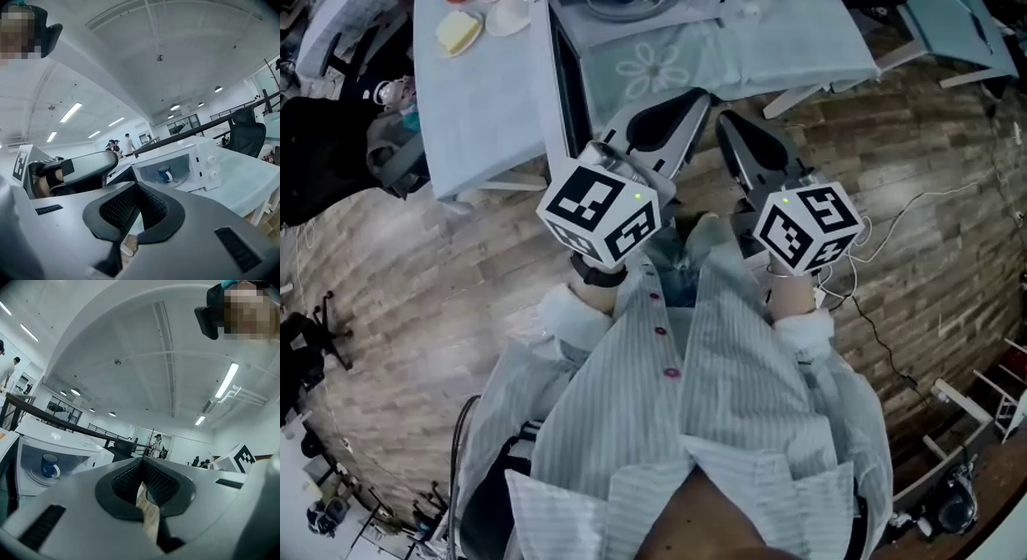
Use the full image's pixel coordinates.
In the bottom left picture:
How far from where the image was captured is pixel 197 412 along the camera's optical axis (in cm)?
386.8

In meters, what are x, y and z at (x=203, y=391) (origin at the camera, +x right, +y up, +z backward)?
(2.327, 1.040, -2.500)

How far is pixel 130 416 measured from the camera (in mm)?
5750

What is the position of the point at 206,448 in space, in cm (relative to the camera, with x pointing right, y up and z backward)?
(408.1, -178.8, -417.6)

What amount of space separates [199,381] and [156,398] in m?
2.165

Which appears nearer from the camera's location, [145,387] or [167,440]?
[145,387]

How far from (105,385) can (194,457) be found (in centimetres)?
651.0

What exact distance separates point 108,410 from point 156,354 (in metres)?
5.114

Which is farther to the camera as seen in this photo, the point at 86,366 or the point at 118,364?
the point at 86,366

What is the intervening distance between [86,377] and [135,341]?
3.131m

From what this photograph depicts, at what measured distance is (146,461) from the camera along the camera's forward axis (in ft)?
0.313

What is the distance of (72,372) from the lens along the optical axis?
319.5 centimetres

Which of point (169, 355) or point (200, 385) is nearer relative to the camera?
point (169, 355)

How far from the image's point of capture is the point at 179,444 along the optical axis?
4.767 m

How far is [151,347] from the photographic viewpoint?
70.65 inches

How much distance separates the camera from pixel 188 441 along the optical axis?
4638 mm

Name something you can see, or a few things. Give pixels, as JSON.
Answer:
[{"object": "cup", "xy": [48, 465]}]

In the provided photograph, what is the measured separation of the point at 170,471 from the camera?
0.069 metres
